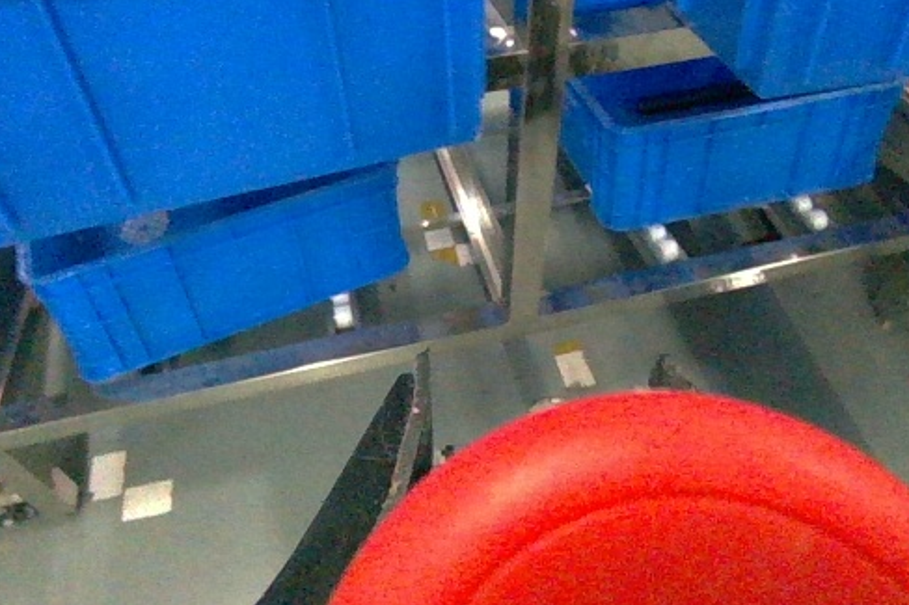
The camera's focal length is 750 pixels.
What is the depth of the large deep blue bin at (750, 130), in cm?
99.6
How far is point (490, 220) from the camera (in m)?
1.07
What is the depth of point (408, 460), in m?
0.08
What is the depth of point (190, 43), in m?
0.38
